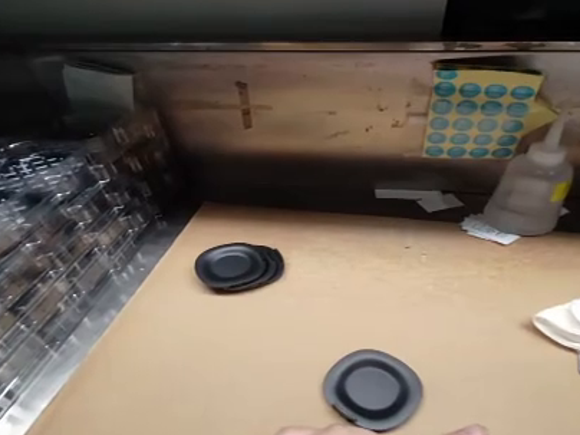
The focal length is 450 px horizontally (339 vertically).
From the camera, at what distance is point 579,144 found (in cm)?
43.3

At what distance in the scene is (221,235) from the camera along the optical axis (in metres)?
0.47

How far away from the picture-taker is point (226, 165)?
543mm

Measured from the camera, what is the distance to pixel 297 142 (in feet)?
1.62

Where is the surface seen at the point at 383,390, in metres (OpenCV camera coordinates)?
(0.064, 0.152, 0.319)

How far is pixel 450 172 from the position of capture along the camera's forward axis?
0.49m

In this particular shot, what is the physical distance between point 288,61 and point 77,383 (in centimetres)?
38.5

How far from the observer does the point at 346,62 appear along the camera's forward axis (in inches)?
15.70

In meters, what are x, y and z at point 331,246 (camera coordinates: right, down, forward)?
(0.041, 0.037, 0.452)

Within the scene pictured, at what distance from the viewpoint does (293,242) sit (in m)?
0.46

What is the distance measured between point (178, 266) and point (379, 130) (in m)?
0.27

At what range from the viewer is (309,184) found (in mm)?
547

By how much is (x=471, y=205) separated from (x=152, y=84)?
1.246 feet

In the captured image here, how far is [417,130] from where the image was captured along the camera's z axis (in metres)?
0.45

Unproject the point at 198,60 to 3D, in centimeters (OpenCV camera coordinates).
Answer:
(-8.8, -20.2, 42.3)
